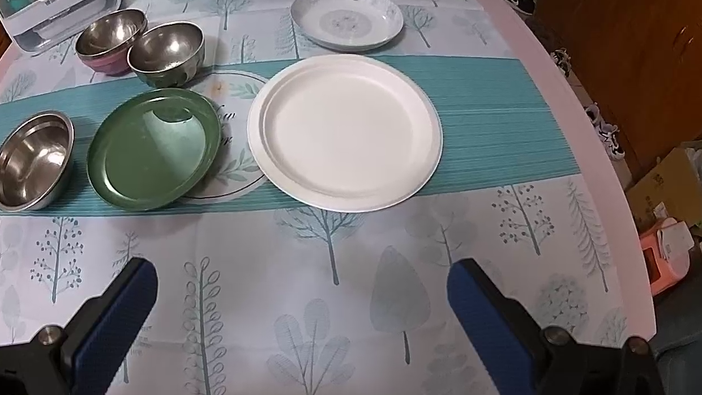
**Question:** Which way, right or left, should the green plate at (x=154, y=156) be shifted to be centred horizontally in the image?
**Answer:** right

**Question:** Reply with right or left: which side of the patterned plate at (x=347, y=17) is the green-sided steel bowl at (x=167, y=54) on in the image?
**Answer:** left

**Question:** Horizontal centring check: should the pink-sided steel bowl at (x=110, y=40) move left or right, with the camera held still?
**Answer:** right

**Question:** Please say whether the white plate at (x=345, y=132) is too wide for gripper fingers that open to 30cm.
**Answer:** nope

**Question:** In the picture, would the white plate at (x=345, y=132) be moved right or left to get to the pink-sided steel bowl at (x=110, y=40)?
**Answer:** left

